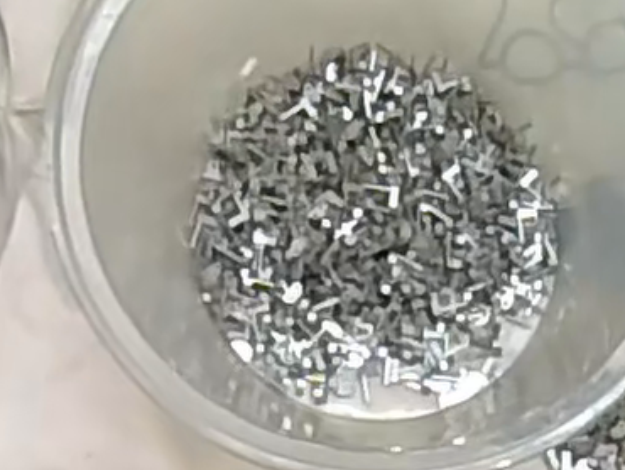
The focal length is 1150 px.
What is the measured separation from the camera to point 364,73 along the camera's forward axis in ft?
1.051

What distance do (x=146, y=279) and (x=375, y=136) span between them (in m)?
0.073

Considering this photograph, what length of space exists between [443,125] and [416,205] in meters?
0.025

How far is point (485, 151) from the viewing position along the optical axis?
31.9cm

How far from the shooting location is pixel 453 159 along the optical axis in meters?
0.316

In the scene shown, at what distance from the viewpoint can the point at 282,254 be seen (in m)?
0.311

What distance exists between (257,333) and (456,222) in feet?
0.203

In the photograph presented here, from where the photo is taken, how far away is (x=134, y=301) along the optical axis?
0.308m

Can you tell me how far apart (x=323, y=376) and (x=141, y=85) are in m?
0.091

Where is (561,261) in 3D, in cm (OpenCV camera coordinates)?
(7.0, 0.7, 31.8)

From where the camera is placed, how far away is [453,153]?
317 mm

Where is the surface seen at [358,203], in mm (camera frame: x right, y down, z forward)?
(13, -8, 309)

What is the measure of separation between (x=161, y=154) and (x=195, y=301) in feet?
0.131

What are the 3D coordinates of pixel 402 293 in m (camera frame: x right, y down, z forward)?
(0.024, 0.016, 0.309)

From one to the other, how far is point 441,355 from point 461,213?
3.9 cm

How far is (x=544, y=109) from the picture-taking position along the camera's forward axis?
1.079ft

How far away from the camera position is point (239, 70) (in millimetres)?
321

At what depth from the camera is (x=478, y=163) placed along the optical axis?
1.040ft
